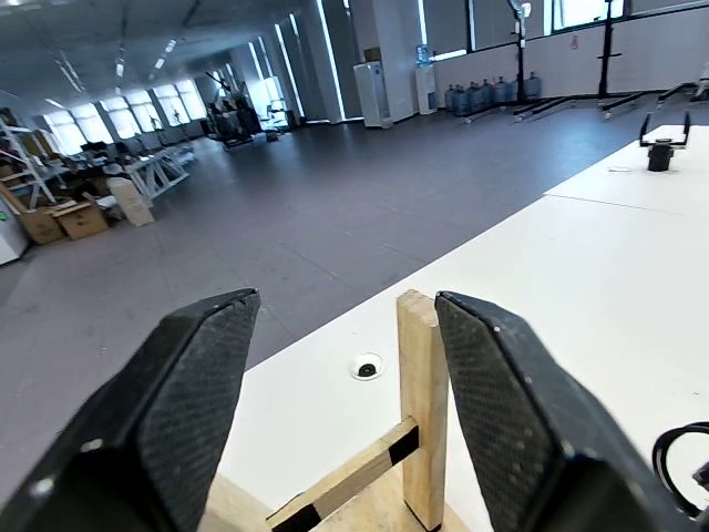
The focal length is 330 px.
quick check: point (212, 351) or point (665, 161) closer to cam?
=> Point (212, 351).
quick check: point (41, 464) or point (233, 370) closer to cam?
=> Point (41, 464).
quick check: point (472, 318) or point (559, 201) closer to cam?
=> Point (472, 318).
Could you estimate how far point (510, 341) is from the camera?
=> 64 millimetres.
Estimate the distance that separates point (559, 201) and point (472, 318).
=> 832 millimetres.
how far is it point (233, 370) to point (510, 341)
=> 63 millimetres.
